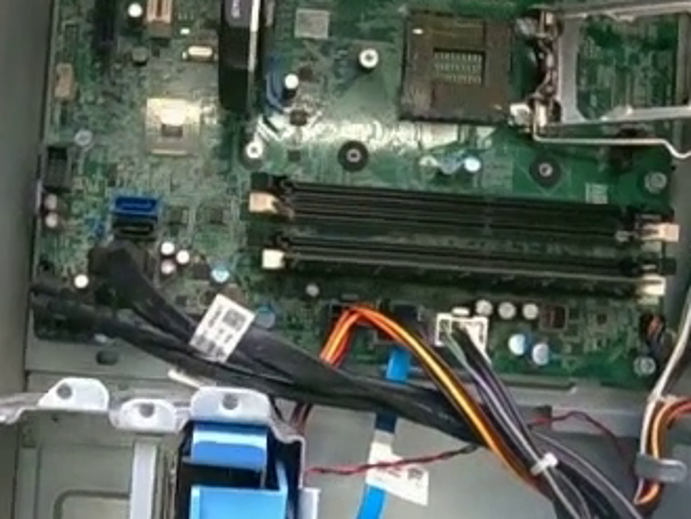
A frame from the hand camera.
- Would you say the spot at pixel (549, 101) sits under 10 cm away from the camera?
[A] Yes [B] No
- B
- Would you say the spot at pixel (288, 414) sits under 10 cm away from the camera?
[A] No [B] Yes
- A
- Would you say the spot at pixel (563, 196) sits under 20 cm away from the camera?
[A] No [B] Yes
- A
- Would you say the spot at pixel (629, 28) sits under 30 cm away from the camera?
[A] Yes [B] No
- B
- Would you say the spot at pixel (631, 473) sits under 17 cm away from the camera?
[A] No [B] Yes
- A
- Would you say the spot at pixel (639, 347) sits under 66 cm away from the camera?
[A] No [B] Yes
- B
